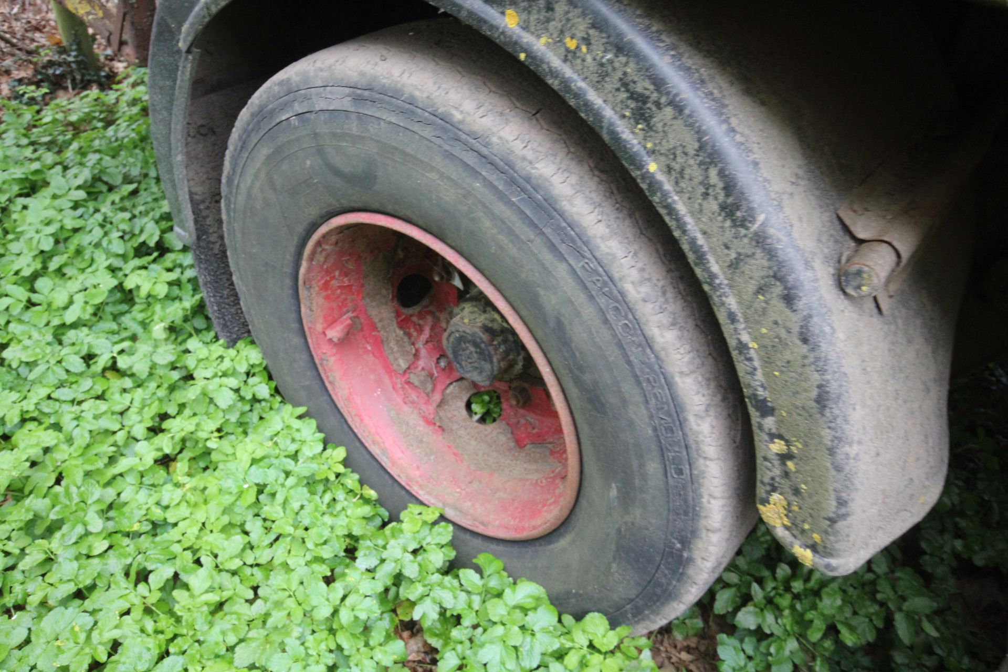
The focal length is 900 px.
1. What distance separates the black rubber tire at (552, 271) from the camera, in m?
About 1.095m from the camera.
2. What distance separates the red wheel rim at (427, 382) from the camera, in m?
About 1.654m from the camera.
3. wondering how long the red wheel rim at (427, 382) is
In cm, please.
I'd guess 66.1cm.
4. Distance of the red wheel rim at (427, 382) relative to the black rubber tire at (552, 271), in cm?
Estimated: 61.6cm.
